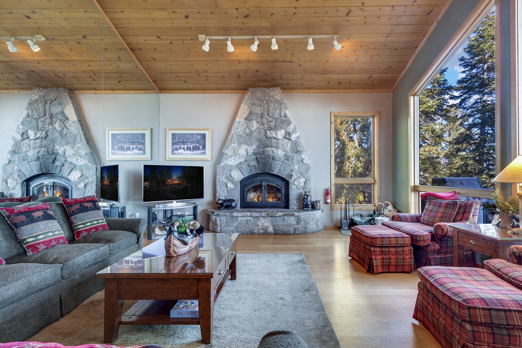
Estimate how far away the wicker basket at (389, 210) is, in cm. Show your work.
Edge pixels: (384, 201), (395, 213)
Physical size ≈ 29.8 cm
Size in pixels = √((395 - 384)² + (213 - 201)²) = 16 px
Focal length ≈ 280 px
Distance = focal length · physical size / size in pixels = 280 · 29.8 / 16 = 521.5 cm
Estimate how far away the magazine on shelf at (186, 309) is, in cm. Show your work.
Edge pixels: (170, 310), (198, 310)
Physical size ≈ 18.7 cm
Size in pixels = 198 - 170 = 28 px
Distance = focal length · physical size / size in pixels = 280 · 18.7 / 28 = 187.0 cm
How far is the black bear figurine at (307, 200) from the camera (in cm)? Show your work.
Edge pixels: (306, 191), (307, 210)
Physical size ≈ 36.1 cm
Size in pixels = √((307 - 306)² + (210 - 191)²) = 19 px
Distance = focal length · physical size / size in pixels = 280 · 36.1 / 19 = 532.0 cm
